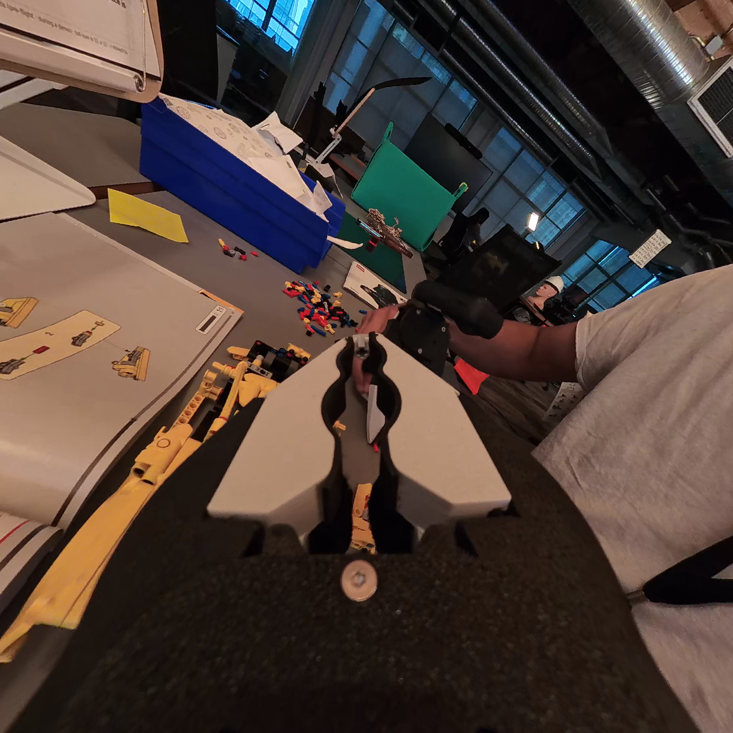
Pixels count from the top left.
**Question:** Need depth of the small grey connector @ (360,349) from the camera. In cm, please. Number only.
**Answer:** 13.5

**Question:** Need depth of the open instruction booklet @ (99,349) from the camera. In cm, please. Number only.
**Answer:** 22.7

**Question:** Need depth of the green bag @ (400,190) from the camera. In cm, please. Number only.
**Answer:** 129.2

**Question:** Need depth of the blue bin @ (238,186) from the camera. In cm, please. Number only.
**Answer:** 44.3

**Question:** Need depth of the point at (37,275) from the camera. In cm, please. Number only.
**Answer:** 24.4

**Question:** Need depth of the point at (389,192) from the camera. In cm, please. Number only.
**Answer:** 130.4

